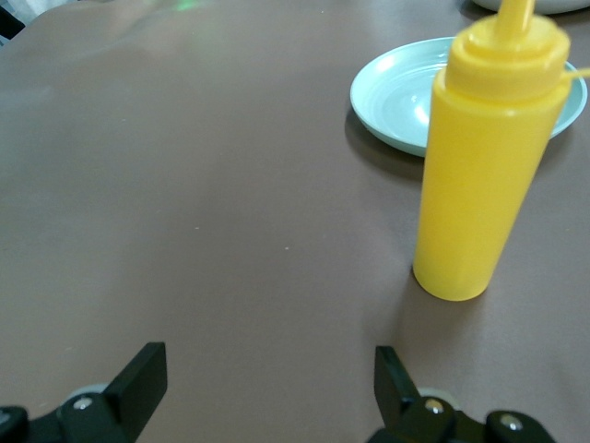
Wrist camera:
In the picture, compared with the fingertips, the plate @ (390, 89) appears higher.
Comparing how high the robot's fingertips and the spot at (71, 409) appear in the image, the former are higher.
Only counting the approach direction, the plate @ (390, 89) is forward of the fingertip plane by 9.1 inches.
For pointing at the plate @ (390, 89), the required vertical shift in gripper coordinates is up.
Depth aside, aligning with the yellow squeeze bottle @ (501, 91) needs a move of 3.1 inches to the right and 4.3 inches up.
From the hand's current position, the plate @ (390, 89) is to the right.
